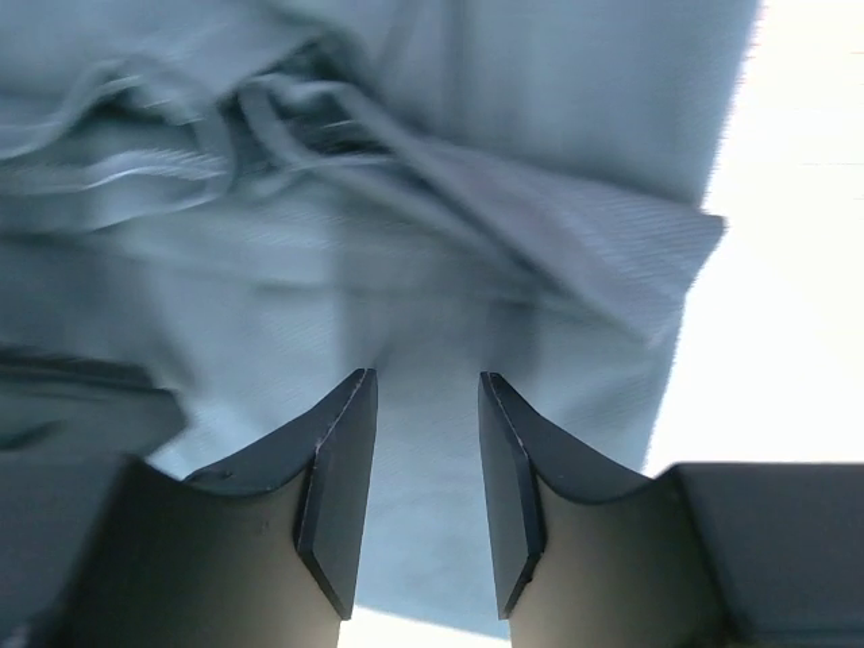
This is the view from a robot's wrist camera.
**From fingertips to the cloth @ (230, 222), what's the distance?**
0.070 metres from the fingertips.

